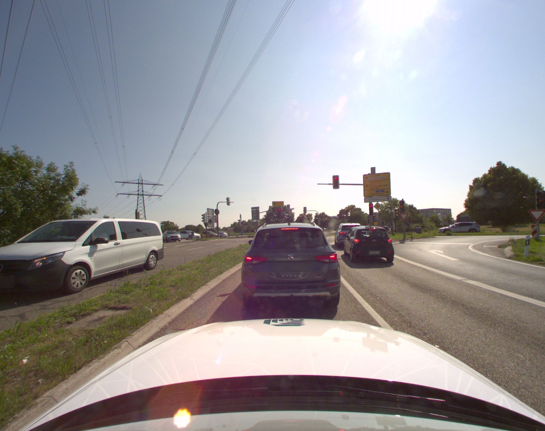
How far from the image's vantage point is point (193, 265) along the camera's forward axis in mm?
9031

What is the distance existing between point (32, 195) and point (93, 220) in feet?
25.4

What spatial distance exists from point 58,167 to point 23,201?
284 cm

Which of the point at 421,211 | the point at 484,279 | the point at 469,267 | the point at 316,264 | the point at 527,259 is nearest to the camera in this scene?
the point at 316,264

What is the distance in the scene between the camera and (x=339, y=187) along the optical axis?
2483cm

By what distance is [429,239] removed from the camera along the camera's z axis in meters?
20.4

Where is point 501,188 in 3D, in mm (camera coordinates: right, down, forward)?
(32705, -3818, 34513)

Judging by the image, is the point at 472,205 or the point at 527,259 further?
the point at 472,205

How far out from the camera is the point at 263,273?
405cm

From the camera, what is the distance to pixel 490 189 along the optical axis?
35816mm

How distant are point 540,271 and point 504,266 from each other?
3.46ft

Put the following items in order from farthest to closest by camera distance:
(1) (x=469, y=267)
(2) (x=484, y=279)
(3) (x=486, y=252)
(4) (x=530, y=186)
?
(4) (x=530, y=186)
(3) (x=486, y=252)
(1) (x=469, y=267)
(2) (x=484, y=279)

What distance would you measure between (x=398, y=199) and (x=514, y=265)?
61327 millimetres

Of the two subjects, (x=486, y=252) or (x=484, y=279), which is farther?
(x=486, y=252)

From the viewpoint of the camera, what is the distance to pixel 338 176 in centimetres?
2483

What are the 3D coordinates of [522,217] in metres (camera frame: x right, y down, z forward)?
(35.19, 0.34, 33.78)

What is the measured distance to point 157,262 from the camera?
956 centimetres

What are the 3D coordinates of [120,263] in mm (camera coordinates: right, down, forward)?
(-4564, 1419, 7535)

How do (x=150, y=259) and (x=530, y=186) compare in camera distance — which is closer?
(x=150, y=259)

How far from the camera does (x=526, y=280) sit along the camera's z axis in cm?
626

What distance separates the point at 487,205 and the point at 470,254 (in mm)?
34479

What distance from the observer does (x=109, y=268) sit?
280 inches

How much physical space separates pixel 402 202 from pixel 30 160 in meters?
66.5
